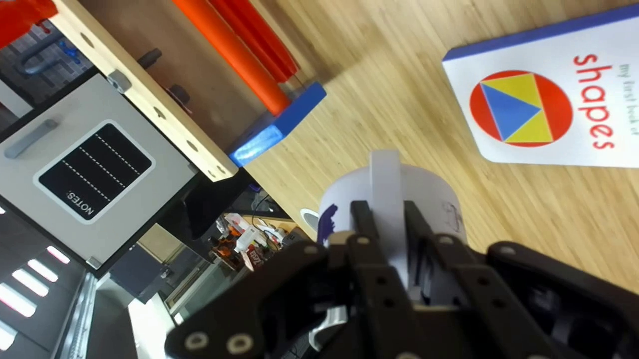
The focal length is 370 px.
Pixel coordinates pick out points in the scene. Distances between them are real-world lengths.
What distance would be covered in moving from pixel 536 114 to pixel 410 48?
0.099 meters

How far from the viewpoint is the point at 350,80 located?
0.342 m

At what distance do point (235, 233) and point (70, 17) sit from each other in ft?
7.354

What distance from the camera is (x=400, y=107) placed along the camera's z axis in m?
0.330

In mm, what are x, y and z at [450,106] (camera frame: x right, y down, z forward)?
(104, -59, 292)

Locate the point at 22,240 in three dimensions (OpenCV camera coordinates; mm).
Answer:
(-3334, 672, 4122)

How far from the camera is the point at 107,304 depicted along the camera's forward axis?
179.01 inches

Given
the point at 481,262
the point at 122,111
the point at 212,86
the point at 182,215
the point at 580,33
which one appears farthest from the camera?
the point at 182,215

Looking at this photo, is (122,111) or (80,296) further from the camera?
(80,296)

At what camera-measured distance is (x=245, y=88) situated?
16.41 inches

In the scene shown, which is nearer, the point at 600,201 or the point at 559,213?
the point at 600,201

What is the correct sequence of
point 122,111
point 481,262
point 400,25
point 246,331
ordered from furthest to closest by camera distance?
point 122,111 → point 400,25 → point 481,262 → point 246,331

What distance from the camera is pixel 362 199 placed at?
0.566 feet

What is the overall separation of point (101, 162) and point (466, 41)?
761 millimetres

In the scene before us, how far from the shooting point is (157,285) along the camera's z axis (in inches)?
169.27

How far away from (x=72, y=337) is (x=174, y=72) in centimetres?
479.4

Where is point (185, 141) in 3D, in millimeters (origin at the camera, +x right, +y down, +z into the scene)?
(-129, -38, 354)

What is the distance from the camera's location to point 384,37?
0.283 meters

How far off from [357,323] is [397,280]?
0.016 metres

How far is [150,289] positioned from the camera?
4.289 m

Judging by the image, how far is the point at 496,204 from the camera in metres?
0.343

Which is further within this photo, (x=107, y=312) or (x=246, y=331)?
(x=107, y=312)

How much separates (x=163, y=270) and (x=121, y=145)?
3.913 metres
